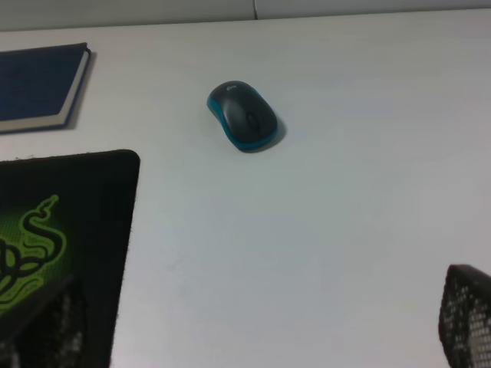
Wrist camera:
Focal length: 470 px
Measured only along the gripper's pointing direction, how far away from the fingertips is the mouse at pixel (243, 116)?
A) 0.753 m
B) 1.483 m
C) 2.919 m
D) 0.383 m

D) 0.383 m

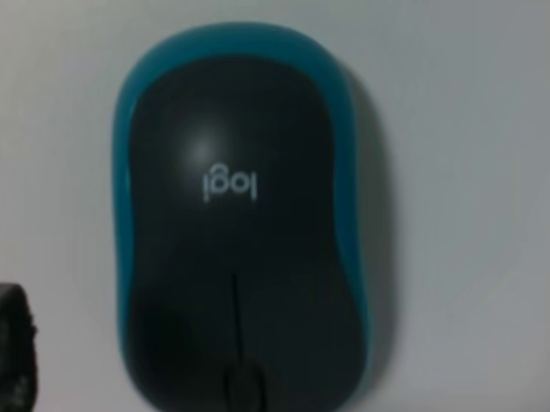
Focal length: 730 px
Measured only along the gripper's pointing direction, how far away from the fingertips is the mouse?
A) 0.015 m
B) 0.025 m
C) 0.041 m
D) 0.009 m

B) 0.025 m

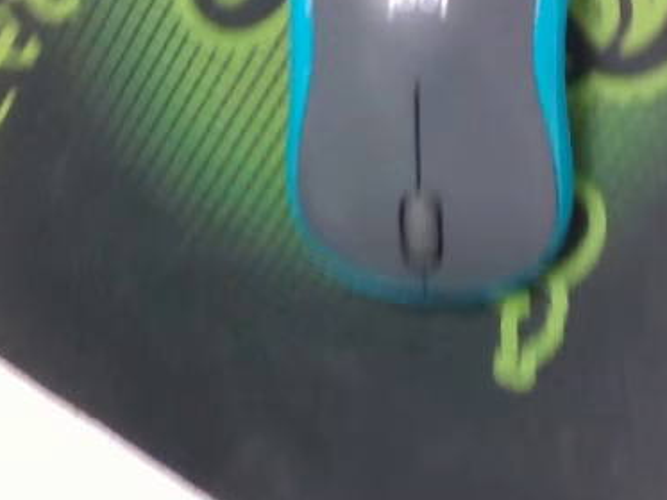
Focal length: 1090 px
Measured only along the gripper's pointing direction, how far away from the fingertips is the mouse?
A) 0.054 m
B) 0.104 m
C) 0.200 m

B) 0.104 m

